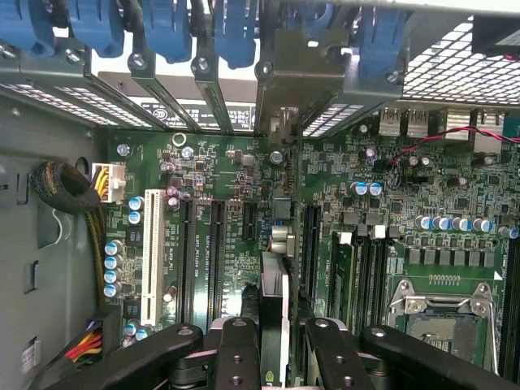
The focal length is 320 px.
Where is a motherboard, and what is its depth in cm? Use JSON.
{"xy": [401, 244], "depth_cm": 21.7}
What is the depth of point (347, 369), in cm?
8.0
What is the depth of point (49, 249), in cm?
16.6
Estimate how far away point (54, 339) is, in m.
0.17
